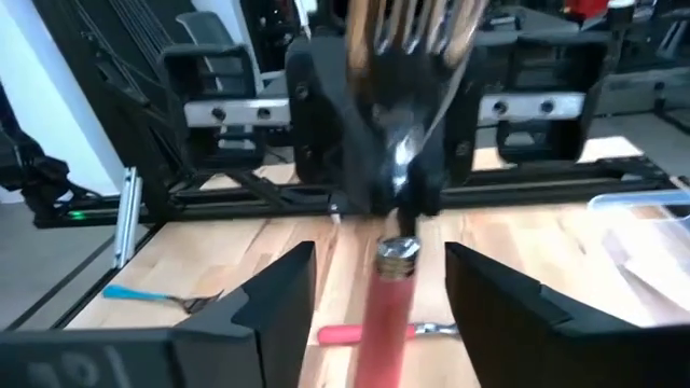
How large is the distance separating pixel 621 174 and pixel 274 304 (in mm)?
559

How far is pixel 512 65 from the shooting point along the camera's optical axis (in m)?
0.154

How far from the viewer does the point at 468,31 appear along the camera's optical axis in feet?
0.297

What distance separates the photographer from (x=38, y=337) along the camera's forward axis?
3.4 centimetres

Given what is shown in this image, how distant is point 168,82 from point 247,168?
0.051 m

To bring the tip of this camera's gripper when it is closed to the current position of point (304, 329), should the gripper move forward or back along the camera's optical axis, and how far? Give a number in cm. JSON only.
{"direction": "back", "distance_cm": 1.9}

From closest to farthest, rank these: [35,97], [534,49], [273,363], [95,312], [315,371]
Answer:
[273,363]
[534,49]
[315,371]
[95,312]
[35,97]

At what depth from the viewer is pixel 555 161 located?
6.51 inches

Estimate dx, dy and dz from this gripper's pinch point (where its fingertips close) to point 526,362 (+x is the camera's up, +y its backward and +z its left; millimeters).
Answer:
(-13, 44, -22)

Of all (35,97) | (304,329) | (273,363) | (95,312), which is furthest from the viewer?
(35,97)

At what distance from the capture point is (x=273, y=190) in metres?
0.543

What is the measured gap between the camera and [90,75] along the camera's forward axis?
46.6 cm

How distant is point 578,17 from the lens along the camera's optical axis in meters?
1.968

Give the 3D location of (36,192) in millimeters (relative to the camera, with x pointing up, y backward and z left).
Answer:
(4, -577, 527)

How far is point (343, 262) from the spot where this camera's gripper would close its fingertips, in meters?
0.342

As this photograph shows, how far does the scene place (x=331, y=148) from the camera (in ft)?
0.482

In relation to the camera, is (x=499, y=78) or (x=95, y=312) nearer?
(x=499, y=78)

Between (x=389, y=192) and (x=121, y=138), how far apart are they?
0.566m

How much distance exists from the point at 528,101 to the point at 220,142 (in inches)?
5.73

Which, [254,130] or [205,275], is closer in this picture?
[254,130]

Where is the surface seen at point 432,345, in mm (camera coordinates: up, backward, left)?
(-141, -325, -76)

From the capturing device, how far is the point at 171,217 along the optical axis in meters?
0.598

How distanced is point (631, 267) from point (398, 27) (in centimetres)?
40.1

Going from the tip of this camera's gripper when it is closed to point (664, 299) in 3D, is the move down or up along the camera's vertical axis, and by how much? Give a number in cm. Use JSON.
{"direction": "down", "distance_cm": 7.9}

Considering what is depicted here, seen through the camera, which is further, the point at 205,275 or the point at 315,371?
the point at 205,275

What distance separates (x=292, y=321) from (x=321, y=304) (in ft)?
1.076

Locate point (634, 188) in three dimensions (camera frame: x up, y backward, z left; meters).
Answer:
(0.008, -0.444, -0.362)
